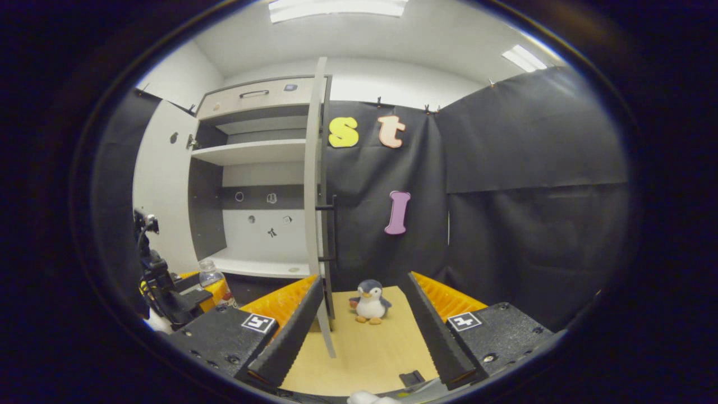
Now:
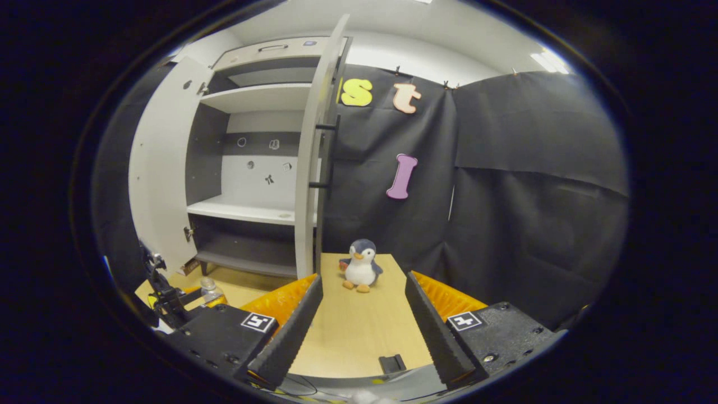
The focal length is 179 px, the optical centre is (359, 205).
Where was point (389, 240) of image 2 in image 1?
[393, 274]
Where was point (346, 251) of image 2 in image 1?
[354, 290]
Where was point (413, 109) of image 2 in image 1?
[399, 142]
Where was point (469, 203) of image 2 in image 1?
[466, 227]
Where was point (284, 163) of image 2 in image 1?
[284, 216]
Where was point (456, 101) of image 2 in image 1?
[439, 125]
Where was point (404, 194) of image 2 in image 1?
[401, 229]
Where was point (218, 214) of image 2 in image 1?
[228, 270]
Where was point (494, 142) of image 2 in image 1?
[481, 164]
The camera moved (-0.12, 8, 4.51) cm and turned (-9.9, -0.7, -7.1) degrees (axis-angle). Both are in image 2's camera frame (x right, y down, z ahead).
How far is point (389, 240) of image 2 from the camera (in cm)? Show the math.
Match in image 1: (393, 274)
Lens distortion: too large to triangulate
Depth by eye ≈ 106.4 cm
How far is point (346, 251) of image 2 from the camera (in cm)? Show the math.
Match in image 1: (354, 290)
Lens distortion: too large to triangulate
Depth by eye ≈ 102.3 cm
